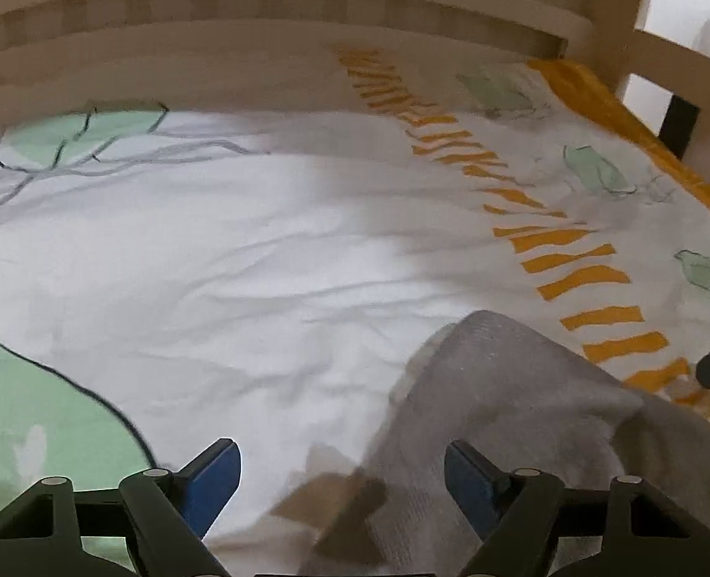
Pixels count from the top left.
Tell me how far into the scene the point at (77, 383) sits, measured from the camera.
22.0 cm

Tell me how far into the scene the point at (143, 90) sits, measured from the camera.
55.1 cm

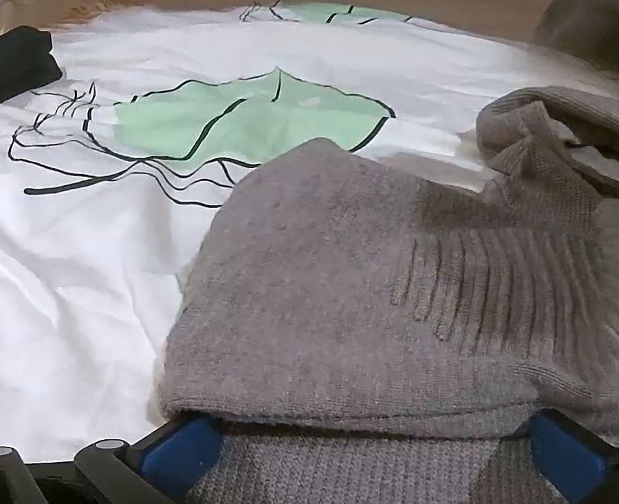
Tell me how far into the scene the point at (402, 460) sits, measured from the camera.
12.3 cm

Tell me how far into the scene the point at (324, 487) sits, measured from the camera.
11.8 cm

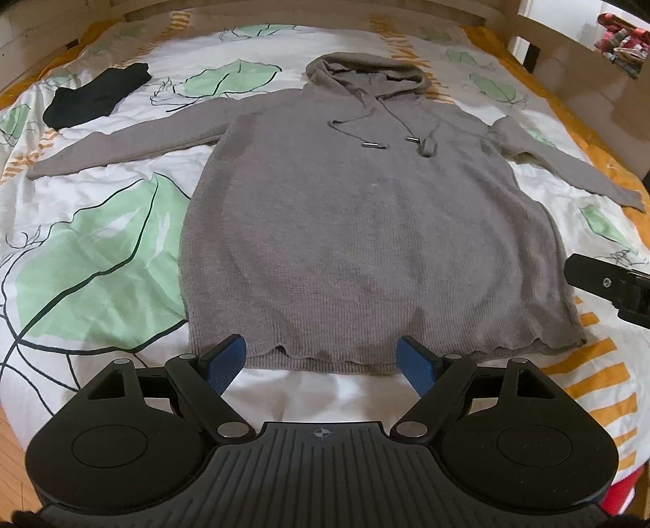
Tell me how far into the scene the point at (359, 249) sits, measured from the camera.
27.9 cm

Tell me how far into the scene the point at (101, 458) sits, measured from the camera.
4.1 cm

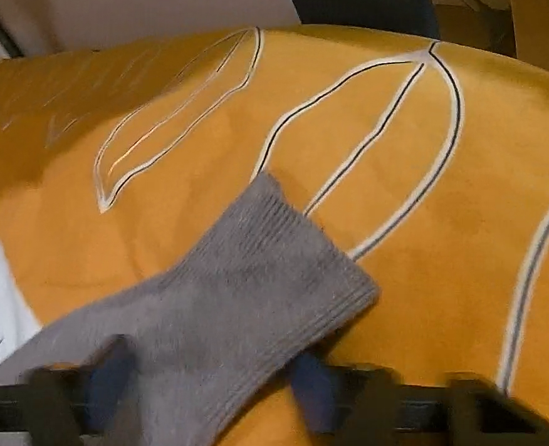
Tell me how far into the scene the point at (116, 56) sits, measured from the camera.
33.7 cm

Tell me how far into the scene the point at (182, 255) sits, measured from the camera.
16.9 cm

